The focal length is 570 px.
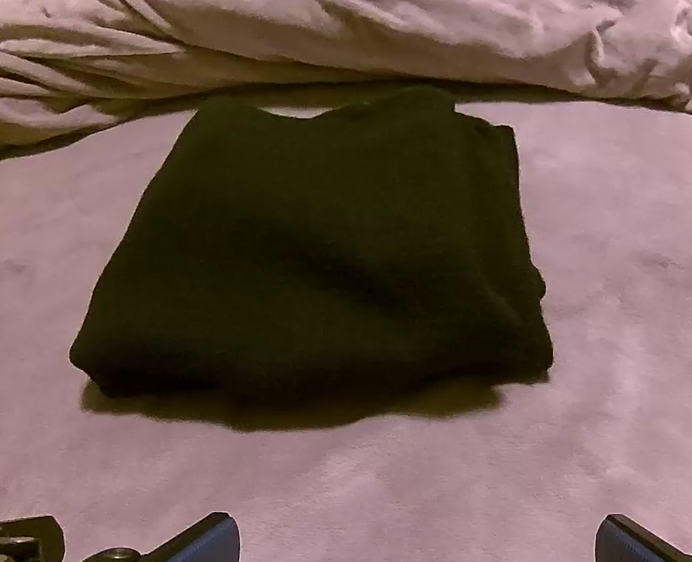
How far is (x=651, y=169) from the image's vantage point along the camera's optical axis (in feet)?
1.576

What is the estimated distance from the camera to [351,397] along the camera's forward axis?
1.015ft

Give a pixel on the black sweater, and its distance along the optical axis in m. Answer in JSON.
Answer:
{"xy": [315, 249], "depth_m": 0.314}

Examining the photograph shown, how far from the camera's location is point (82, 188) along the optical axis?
58.1 centimetres

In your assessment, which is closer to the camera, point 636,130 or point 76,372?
point 76,372

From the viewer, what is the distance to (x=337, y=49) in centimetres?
62.1

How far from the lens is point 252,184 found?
35.3 centimetres

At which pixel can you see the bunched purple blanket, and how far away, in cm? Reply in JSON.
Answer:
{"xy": [408, 8], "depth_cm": 58.3}

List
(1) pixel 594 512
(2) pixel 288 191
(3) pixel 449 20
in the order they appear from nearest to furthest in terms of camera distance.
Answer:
(1) pixel 594 512, (2) pixel 288 191, (3) pixel 449 20

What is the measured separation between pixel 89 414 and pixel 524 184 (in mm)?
378

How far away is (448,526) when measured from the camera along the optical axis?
0.245 m

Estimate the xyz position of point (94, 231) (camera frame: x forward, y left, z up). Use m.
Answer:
(0.502, 0.234, 0.053)

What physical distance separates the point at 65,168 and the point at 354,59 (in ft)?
1.187

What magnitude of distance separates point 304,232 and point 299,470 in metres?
0.128

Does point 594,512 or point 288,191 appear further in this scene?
point 288,191

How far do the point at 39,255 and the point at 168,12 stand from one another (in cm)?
34.4

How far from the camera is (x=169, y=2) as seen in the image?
0.630 metres

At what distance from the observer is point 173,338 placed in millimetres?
305

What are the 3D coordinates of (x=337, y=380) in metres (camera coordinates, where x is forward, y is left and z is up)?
(0.293, 0.004, -0.051)
